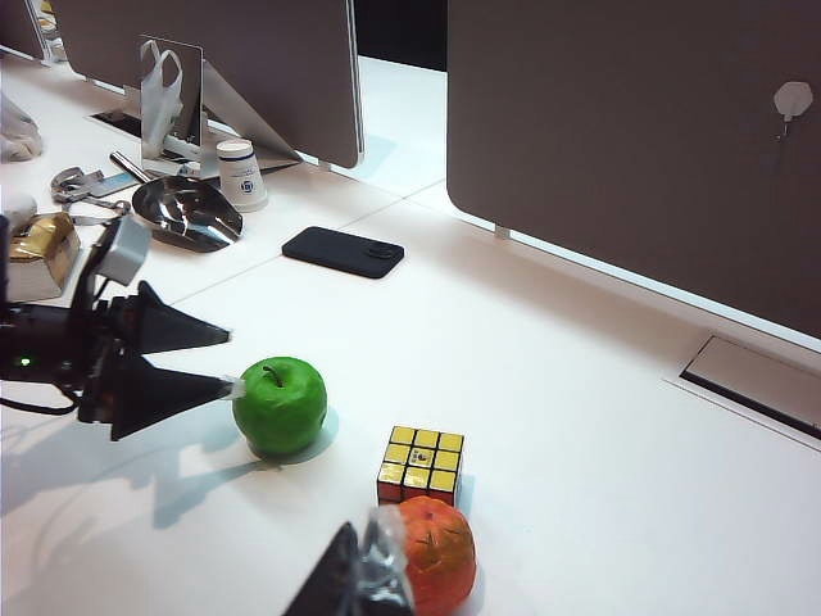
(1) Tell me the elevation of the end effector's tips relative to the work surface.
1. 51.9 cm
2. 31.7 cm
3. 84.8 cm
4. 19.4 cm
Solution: 2
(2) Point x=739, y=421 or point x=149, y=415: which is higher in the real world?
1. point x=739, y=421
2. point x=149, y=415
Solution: 2
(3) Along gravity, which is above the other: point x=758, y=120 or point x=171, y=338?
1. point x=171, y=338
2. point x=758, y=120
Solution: 2
